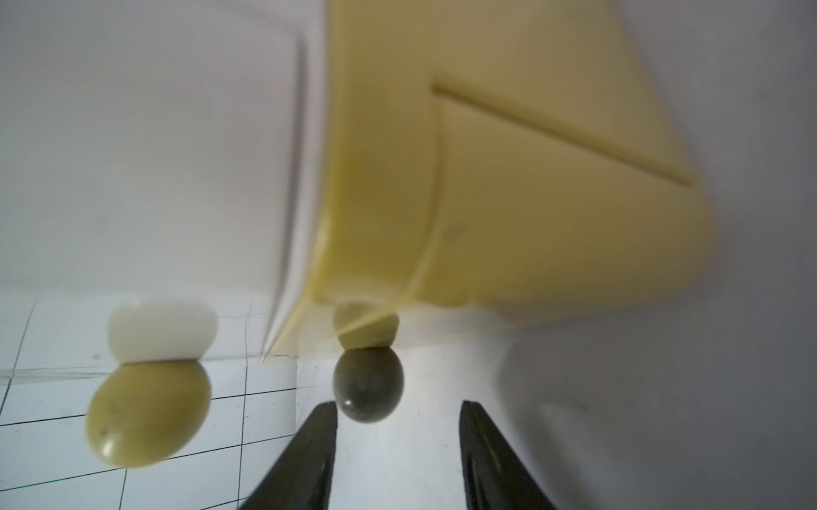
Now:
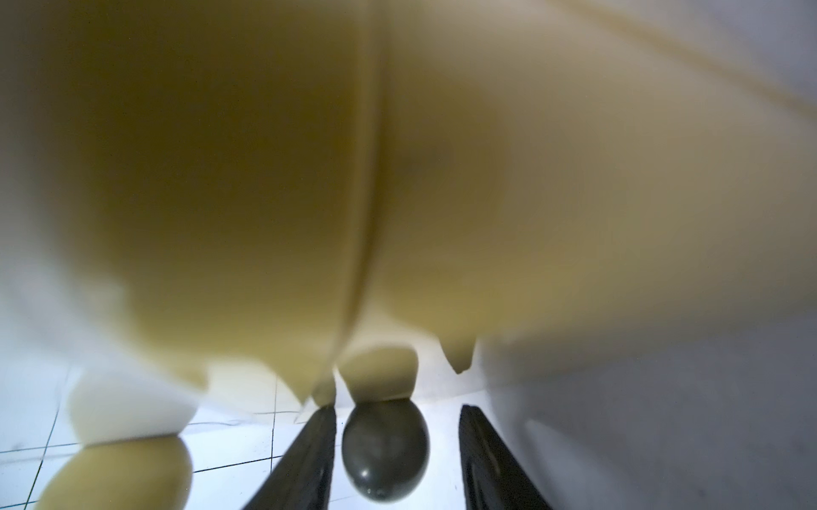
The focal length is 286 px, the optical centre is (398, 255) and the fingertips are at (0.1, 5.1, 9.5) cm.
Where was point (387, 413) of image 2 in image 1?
[370, 358]
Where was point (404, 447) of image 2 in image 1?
[382, 382]
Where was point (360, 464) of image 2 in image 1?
[346, 395]
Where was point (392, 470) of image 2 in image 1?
[372, 398]
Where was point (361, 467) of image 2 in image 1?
[347, 397]
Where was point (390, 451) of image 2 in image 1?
[371, 385]
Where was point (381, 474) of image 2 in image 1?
[363, 402]
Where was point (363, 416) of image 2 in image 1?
[350, 360]
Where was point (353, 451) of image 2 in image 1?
[341, 385]
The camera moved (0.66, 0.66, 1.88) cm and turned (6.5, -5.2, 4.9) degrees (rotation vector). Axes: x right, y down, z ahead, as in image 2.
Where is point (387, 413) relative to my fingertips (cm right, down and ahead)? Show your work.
In image 1: (370, 358)
Lens distortion: small, but non-square pixels can throw off triangulation
Estimated depth ≈ 8.9 cm
Right of the camera ≈ -0.3 cm
Down from the camera ≈ 4.6 cm
From the fingertips = (right, down, depth) - fingertips = (-0.3, 4.6, 8.9) - (0.1, 5.1, 9.5) = (-0.4, -0.5, -0.6) cm
Is that point where the fingertips would close? yes
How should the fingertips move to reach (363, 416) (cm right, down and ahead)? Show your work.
In image 1: (350, 360)
Lens distortion: small
Corrected for the turn = (350, 360) rotated by (-6.5, 5.2, -4.9) degrees = (385, 400)
Disparity in x = 385 - 363 = 22 px
Pixels from centre = 385 - 398 = -13 px
Depth = (focal length · move right - pixels from centre · move ahead) / disparity = (286 · 0.66 - (-13) · 1.88) / 22 = (188.76 - (-24.44)) / 22 = 213.2 / 22 = 9.7 cm
Right of the camera ≈ -1.2 cm
Down from the camera ≈ 5.1 cm
From the fingertips = (right, down, depth) - fingertips = (-1.2, 5.1, 9.7) - (0.1, 5.1, 9.5) = (-1.3, 0.0, 0.2) cm
Is that point where the fingertips would close? yes
